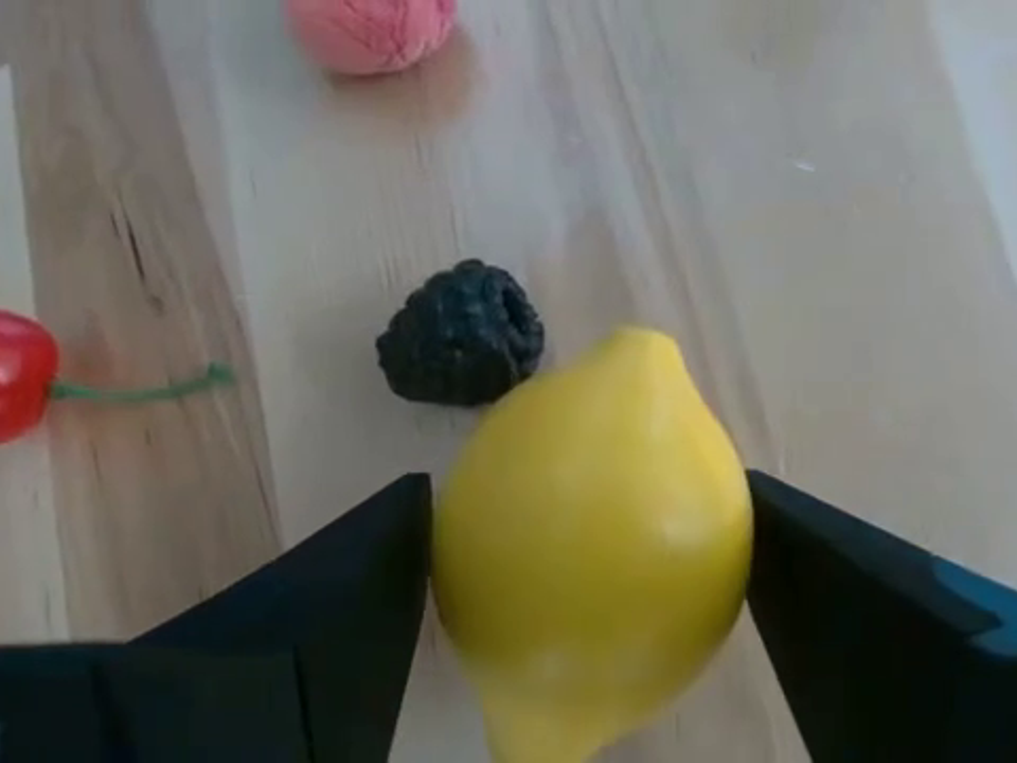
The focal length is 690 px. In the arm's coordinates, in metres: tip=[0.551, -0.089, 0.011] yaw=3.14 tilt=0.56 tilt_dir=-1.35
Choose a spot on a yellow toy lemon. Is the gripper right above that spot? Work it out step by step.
Yellow toy lemon: pixel (594, 505)
Going straight down, the gripper lands at: (591, 498)
Error right in the picture ≈ 0.002 m
Error up in the picture ≈ -0.001 m
Picture right, in the arm's axes = (cos(yaw), sin(yaw)) = (cos(3.14), sin(3.14)) = (-1.000, 0.002)
Picture up, in the arm's axes = (-sin(yaw), cos(yaw)) = (-0.002, -1.000)
Move = error right × picture right + error up × picture up = 0.002 × (-1.000, 0.002) + (-0.001) × (-0.002, -1.000) = (-0.002, 0.001) m
New position = tip + move = (0.551, -0.089) + (-0.002, 0.001) = (0.549, -0.088) m
Distance to move = √((-0.002)² + 0.001²) = 0.002 m
Lined up (within 0.02 m)? 0.002 < 0.02, so yes
